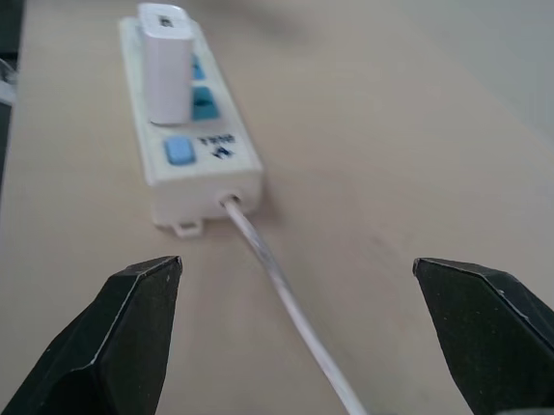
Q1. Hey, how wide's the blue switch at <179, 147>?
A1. around 1.4 cm

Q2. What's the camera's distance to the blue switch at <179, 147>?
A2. around 20.1 cm

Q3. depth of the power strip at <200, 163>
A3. around 20.1 cm

